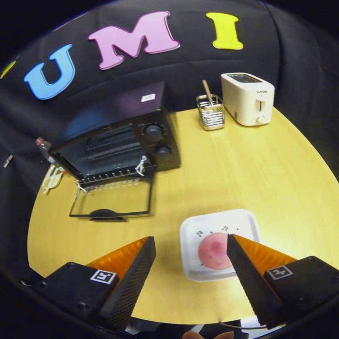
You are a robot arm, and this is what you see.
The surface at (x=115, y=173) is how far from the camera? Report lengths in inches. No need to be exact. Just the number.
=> 16
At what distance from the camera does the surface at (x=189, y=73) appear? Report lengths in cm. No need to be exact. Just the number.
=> 58
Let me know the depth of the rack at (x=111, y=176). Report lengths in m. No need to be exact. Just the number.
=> 0.42
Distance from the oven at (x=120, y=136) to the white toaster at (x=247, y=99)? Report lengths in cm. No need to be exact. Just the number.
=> 43
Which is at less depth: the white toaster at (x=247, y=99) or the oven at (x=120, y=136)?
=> white toaster
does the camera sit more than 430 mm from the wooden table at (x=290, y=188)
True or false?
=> false
